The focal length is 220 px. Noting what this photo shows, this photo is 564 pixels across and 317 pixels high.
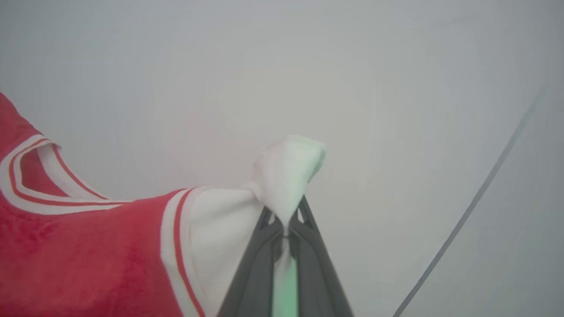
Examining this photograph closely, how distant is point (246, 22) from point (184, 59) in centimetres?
12.5

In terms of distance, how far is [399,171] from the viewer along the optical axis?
15.40 inches

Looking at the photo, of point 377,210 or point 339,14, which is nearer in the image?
point 339,14

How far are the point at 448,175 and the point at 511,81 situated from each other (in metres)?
0.190

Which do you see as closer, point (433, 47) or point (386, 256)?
point (433, 47)

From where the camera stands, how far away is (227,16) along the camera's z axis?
0.369 m

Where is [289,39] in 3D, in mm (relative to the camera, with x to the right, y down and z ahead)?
(13, -203, 370)

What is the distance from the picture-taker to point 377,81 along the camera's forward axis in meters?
0.369

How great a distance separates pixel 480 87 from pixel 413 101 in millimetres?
115

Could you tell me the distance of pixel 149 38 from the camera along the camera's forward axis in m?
0.370

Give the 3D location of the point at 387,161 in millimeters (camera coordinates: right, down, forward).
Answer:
(189, 6, 392)

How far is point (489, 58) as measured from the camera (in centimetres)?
35.2

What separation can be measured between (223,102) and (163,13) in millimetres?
178

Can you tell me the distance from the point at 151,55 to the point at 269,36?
8.35 inches

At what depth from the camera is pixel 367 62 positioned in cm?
36.5

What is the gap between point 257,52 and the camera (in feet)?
1.229

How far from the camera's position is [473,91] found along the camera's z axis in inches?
14.17

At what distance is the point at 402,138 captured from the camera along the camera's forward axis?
38.2cm

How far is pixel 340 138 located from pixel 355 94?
80 millimetres

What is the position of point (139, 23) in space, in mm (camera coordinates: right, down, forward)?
(-244, -232, 364)

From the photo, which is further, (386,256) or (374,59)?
(386,256)
